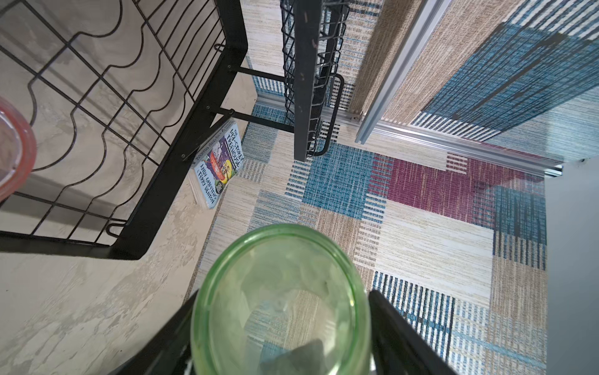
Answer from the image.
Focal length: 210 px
remaining fingertip advance to the dish rack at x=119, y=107 = 217 millimeters
required lateral move for the dish rack = left
EE-frame vertical error the dish rack = up by 47 millimeters
